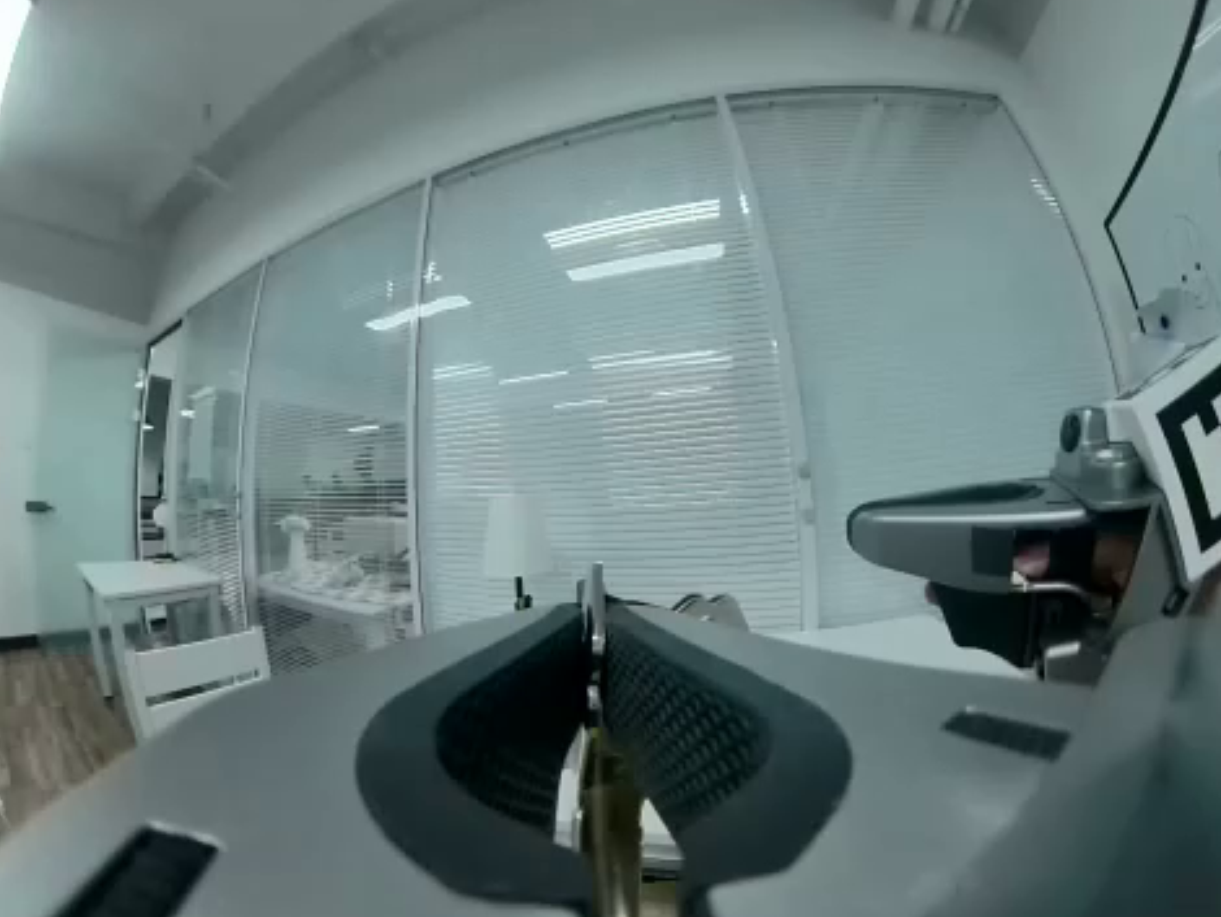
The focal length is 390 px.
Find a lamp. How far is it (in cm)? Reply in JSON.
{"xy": [515, 552], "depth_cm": 80.1}
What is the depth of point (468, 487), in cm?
112.4
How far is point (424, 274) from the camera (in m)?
1.299
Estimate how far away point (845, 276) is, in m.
0.908
